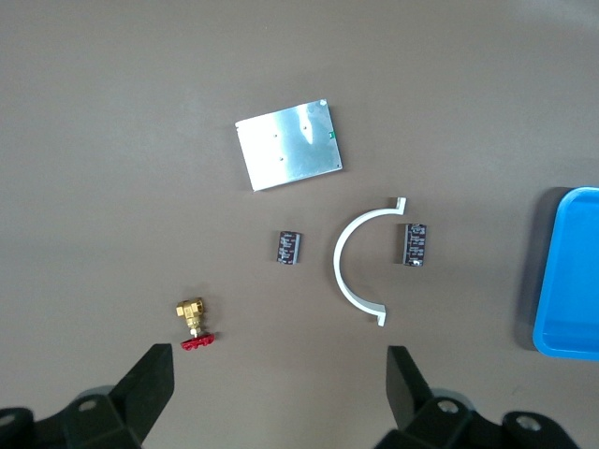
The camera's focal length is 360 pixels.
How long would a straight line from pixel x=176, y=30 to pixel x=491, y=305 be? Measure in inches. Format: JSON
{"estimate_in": 25.1}
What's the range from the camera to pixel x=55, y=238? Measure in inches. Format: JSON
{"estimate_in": 22.4}
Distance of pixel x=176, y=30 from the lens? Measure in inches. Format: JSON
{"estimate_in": 20.5}
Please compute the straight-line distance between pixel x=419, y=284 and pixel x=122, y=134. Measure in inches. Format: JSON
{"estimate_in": 20.2}
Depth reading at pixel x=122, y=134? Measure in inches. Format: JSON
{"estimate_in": 21.4}
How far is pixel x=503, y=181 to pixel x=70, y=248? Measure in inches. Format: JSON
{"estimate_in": 26.8}
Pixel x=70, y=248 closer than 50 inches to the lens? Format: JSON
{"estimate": true}
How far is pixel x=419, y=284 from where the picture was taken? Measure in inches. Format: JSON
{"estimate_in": 22.6}
